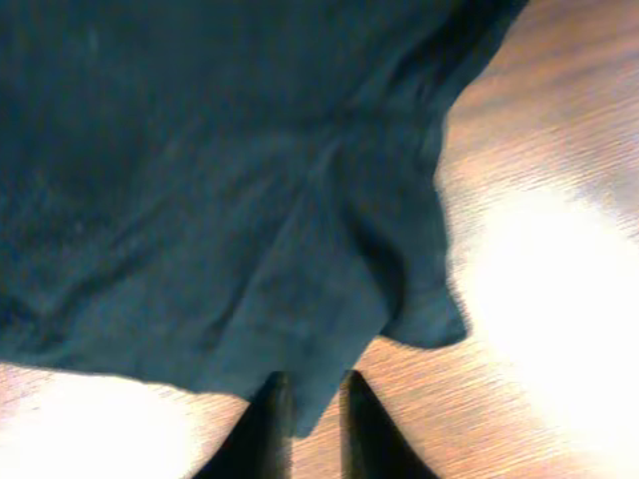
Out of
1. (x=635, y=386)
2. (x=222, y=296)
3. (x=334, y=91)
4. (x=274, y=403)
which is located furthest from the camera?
(x=635, y=386)

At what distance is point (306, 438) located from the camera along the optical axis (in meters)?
0.196

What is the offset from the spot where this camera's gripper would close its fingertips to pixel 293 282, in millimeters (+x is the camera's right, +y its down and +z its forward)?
(-9, -17, 78)

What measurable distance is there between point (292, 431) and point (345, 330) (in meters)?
0.055

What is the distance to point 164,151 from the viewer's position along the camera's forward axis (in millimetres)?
154

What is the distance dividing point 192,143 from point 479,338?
14.3 centimetres

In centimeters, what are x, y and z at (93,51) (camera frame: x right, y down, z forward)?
(-7.5, -6.2, 14.2)

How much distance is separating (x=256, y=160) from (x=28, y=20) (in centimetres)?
8.5

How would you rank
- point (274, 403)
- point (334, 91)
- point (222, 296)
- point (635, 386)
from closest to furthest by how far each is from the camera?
point (274, 403) < point (334, 91) < point (222, 296) < point (635, 386)

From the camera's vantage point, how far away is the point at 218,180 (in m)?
0.158

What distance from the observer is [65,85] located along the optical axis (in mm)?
145

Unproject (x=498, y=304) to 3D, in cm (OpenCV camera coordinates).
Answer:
(7.6, 2.7, 18.3)

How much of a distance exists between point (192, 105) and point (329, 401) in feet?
0.439

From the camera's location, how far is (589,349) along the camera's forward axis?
19.4cm

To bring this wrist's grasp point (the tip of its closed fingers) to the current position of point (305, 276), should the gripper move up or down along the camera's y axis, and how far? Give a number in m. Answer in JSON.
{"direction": "up", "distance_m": 0.019}

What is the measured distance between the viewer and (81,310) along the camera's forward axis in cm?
16.9

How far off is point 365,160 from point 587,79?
8.7cm

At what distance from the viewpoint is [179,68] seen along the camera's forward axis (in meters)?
0.146

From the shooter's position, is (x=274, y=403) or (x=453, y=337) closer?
(x=274, y=403)

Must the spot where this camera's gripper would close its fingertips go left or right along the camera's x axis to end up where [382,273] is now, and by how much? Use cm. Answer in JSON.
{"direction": "right", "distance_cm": 2.6}

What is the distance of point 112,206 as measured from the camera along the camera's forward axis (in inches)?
6.23

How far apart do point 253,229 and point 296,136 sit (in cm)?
3.8

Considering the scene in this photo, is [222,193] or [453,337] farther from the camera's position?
[453,337]

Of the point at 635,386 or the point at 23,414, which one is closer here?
the point at 23,414

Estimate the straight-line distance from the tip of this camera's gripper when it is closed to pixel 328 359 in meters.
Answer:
0.090

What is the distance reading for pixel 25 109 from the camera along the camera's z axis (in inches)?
5.75

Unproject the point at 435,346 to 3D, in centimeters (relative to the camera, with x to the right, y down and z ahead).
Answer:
(5.0, 4.6, 18.6)
